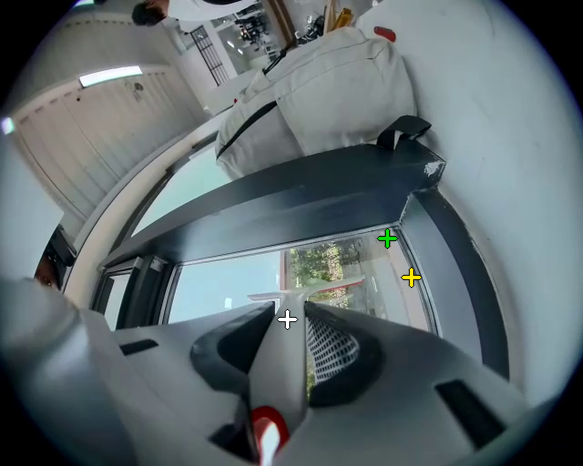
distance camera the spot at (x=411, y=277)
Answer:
18.1 centimeters
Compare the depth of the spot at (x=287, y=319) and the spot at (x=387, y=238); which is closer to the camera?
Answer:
the spot at (x=287, y=319)
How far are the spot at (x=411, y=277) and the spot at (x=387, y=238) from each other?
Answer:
8.4 centimeters
